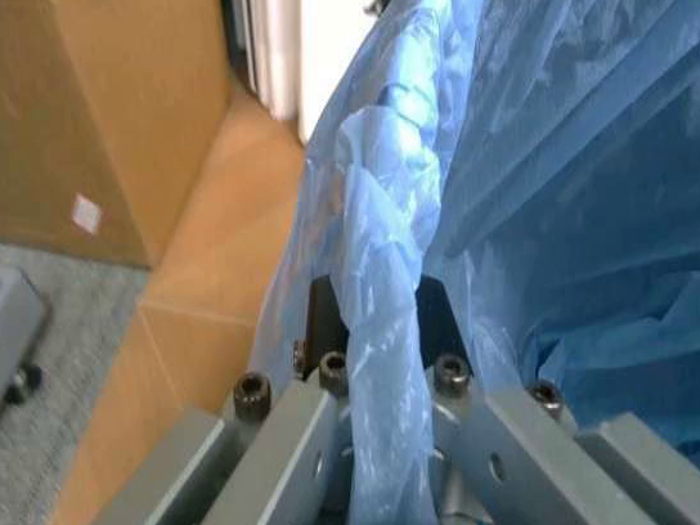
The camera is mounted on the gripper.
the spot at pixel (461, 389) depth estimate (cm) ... 9
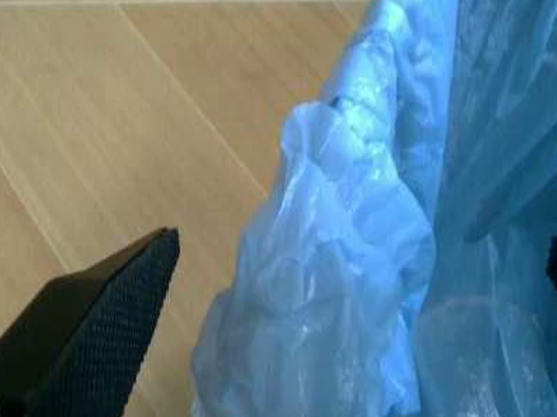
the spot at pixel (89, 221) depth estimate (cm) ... 37
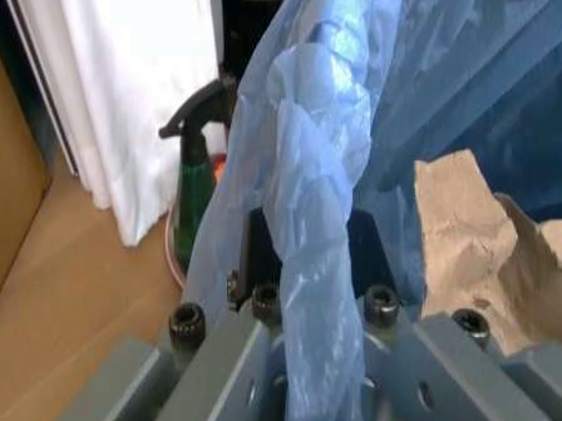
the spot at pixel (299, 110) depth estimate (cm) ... 10
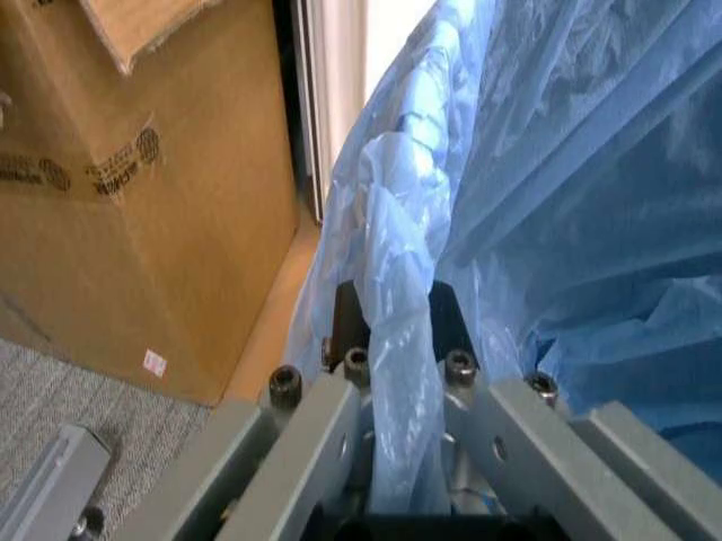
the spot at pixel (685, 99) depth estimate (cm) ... 17
